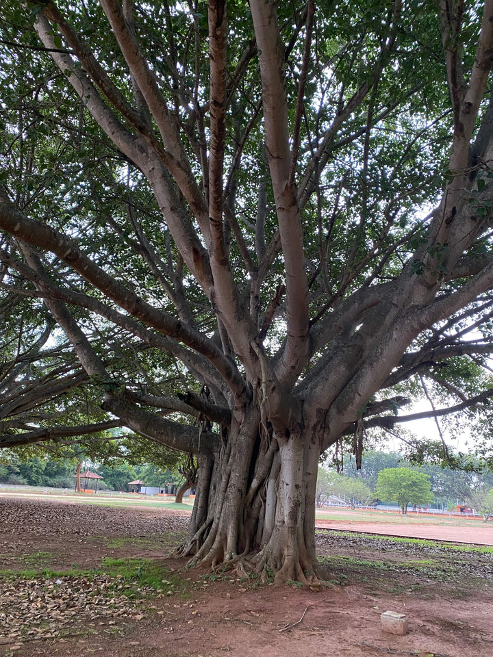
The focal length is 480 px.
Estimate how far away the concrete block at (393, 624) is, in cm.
403.9
